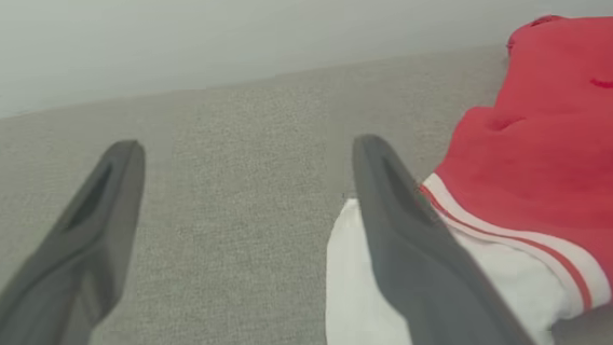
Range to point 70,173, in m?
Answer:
Approximately 0.364 m
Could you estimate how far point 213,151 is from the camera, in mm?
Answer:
Approximately 370 mm
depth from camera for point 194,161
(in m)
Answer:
Approximately 0.360 m
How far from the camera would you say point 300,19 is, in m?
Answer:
Approximately 0.622 m
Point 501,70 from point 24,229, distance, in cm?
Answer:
Approximately 37.1 cm
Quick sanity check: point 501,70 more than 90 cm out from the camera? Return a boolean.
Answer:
False
